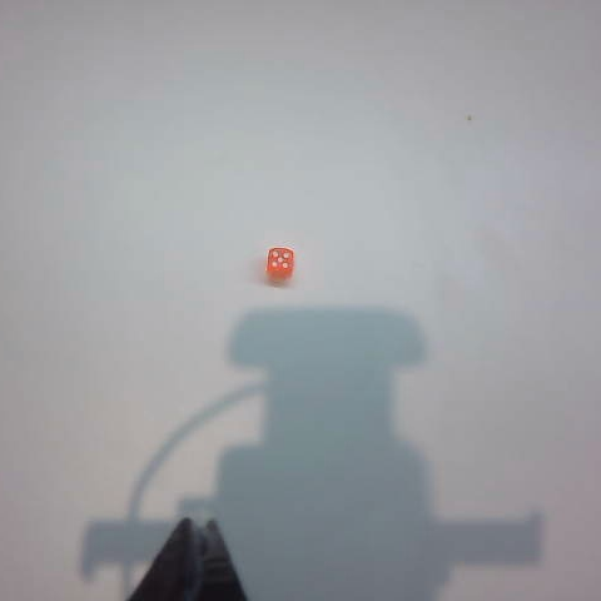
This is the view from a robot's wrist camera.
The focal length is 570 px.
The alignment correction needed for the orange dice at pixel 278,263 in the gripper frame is 1.8 cm right and 4.3 cm down.
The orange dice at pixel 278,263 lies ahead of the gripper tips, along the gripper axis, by 17.4 cm.
